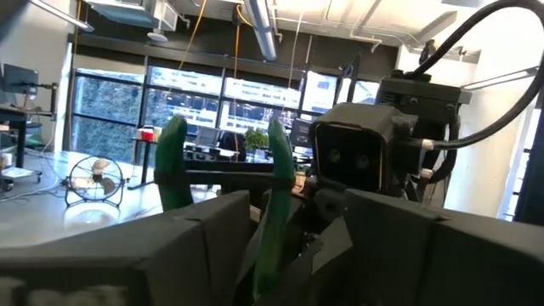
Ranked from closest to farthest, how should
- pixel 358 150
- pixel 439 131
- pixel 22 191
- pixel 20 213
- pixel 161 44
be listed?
pixel 358 150, pixel 439 131, pixel 20 213, pixel 22 191, pixel 161 44

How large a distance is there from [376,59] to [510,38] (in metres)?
1.940

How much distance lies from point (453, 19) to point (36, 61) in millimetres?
6282

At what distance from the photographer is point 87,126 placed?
506.3 centimetres

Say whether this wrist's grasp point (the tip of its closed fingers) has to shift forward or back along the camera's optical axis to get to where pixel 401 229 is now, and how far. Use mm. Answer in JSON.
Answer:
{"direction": "back", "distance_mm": 43}

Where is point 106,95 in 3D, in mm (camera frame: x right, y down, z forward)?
(-3091, -1109, 5053)

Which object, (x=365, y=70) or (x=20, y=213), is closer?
(x=20, y=213)

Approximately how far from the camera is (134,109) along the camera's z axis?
506.0 cm

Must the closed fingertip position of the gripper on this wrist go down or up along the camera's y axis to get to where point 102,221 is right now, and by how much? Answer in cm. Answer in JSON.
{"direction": "down", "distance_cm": 71.0}

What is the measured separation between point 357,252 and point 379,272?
1.3cm

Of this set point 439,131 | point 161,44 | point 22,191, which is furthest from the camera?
point 161,44

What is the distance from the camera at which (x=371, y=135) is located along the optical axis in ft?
0.482

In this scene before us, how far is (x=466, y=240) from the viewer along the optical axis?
4.9 centimetres

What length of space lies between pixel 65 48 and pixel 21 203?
3.137 meters

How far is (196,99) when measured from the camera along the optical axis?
5.060 m

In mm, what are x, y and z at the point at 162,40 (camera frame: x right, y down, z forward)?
(-1989, -2064, 4903)

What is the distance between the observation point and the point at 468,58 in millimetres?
4351

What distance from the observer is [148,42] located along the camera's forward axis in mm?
4980

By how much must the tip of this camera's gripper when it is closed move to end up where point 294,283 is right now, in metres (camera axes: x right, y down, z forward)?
(-0.001, 0.034, 0.005)

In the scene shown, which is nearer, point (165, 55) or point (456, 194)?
point (456, 194)

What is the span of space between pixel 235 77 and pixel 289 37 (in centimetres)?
123.2

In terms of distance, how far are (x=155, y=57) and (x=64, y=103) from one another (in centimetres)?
185.8

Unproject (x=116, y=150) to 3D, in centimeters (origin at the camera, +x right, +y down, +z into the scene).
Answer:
(-293.0, -8.7, 508.2)

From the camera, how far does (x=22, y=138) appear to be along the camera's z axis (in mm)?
3656

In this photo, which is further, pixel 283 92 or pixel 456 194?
pixel 283 92

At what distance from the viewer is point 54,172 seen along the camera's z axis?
404.2 centimetres

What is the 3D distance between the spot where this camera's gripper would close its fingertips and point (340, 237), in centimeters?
3.7
